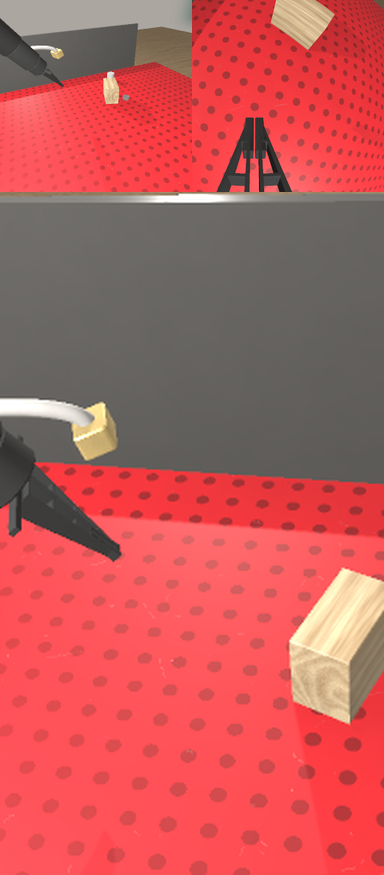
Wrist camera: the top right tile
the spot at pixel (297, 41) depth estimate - 25 centimetres.
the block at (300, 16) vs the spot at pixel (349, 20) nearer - The block at (300, 16).
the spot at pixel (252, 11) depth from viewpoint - 23 centimetres.
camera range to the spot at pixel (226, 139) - 18 centimetres.
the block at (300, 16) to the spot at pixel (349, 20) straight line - 24 centimetres.
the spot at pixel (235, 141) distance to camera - 19 centimetres.
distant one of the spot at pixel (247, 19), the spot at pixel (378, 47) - The spot at pixel (378, 47).
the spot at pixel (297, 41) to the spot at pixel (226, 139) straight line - 23 centimetres.
